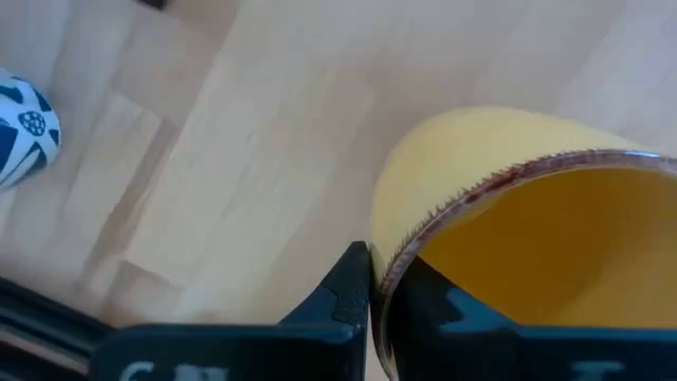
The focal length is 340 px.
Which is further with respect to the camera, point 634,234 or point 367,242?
point 367,242

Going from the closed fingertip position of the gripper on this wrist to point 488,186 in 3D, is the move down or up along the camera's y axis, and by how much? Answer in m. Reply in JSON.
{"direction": "up", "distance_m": 0.020}

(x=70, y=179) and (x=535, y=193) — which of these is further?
(x=70, y=179)

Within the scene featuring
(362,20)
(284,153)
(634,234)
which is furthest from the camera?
(284,153)

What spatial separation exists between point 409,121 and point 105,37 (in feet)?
0.624

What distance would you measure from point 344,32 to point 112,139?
0.161 meters

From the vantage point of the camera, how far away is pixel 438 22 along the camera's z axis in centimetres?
20.2

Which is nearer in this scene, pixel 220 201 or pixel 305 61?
pixel 305 61

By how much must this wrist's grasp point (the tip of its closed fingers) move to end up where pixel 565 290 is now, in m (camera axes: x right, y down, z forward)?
(0.074, 0.017, 0.017)

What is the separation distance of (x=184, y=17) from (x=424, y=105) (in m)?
0.153

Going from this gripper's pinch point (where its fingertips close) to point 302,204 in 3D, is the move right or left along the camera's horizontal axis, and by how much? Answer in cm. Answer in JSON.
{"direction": "left", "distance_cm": 3.7}

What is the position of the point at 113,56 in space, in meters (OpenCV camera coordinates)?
(-0.137, -0.083, 0.204)

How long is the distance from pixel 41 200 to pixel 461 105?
0.930 feet

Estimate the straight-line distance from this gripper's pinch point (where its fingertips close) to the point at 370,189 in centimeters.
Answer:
12.3

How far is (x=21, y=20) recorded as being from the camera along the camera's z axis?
198 mm

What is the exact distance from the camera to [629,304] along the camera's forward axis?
0.382 feet

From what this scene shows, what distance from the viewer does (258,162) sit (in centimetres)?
22.3

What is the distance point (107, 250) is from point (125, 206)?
0.037 meters

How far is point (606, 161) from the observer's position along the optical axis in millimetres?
66

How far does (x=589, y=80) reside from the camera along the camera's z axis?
213 mm

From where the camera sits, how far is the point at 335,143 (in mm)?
221

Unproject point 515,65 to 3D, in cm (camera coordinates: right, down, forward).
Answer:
(10.8, -8.0, 21.0)

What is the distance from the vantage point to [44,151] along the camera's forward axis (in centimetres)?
19.1

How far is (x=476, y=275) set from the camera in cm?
13.0

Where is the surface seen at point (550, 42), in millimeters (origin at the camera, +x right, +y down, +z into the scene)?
(127, -92, 207)

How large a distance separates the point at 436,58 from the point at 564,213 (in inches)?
4.85

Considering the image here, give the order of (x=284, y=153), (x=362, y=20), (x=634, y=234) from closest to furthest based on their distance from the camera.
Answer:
(x=634, y=234) → (x=362, y=20) → (x=284, y=153)
